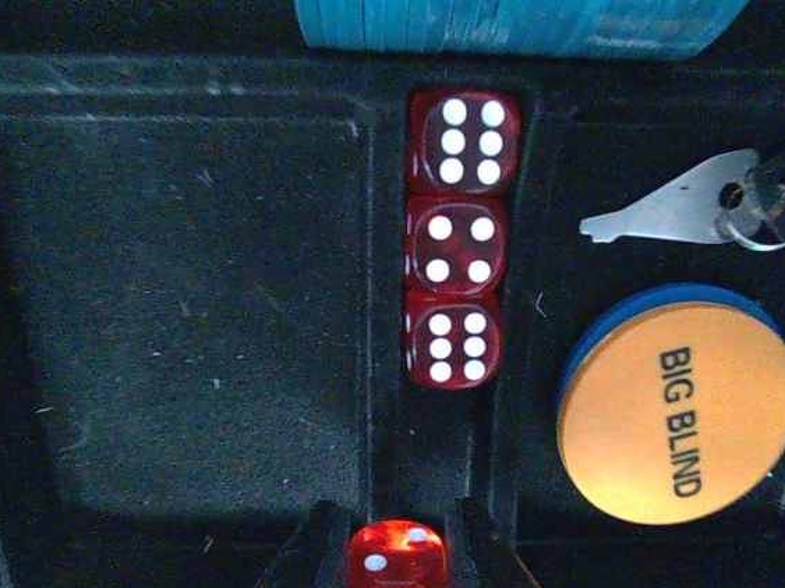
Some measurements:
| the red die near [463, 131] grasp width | 0.017 metres. |
